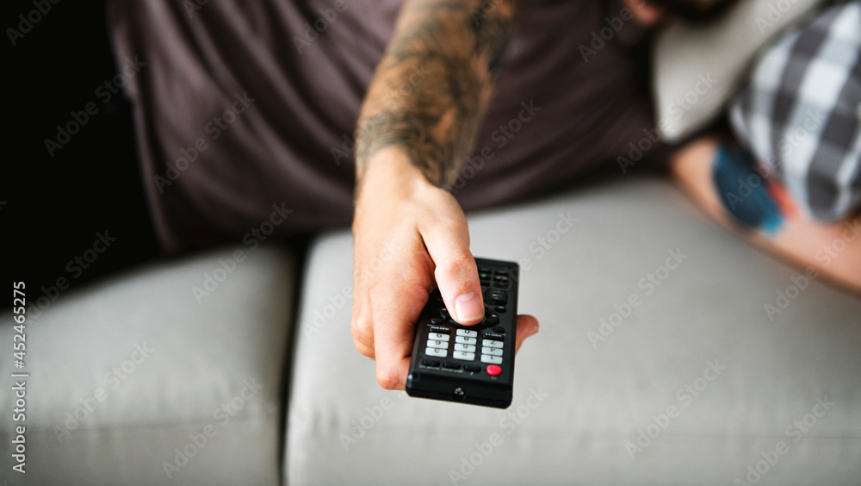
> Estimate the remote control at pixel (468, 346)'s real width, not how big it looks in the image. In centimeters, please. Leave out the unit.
5.0
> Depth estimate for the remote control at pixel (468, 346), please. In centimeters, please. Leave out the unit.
31.8
